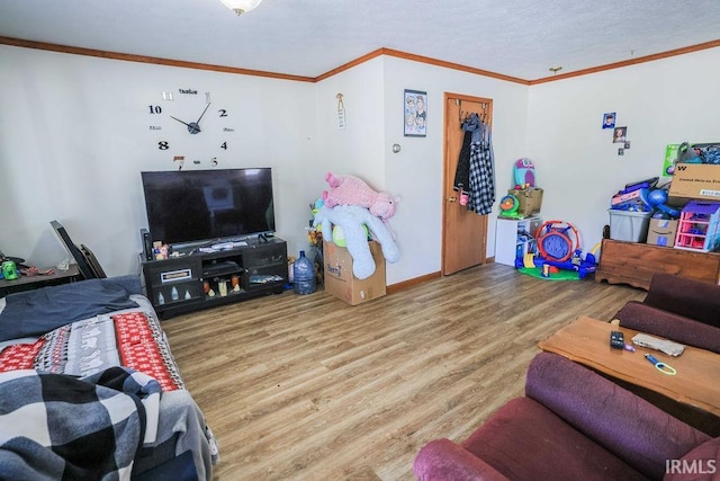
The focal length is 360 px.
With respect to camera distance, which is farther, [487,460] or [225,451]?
[225,451]

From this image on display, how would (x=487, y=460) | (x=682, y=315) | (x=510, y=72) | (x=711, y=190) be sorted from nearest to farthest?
(x=487, y=460) < (x=682, y=315) < (x=711, y=190) < (x=510, y=72)

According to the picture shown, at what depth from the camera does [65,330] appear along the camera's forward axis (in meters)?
2.18

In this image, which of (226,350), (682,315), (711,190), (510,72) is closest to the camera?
(682,315)

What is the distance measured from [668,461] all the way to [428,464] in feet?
2.45

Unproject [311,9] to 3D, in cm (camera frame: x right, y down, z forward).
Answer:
(-33, -156, 246)

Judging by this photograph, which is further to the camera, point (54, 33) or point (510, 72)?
point (510, 72)

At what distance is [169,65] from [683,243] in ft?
16.9

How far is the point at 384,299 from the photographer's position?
3682 millimetres

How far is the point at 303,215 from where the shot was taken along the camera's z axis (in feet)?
14.8

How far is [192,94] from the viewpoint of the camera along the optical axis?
3600 millimetres

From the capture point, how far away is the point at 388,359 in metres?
2.55

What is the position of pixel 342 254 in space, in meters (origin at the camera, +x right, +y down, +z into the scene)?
(-0.17, 0.13, 3.56)

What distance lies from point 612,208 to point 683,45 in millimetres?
1614

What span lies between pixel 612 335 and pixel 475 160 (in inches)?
105

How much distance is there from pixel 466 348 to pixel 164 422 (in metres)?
2.09

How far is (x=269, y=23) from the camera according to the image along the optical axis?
8.73ft

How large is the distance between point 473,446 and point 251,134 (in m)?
3.68

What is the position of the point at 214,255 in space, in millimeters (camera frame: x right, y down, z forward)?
(-1387, 139, 3463)

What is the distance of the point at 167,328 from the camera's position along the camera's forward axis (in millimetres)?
3143

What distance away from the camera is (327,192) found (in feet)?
12.1

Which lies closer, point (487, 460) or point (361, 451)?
point (487, 460)

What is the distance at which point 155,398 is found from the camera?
1.15m
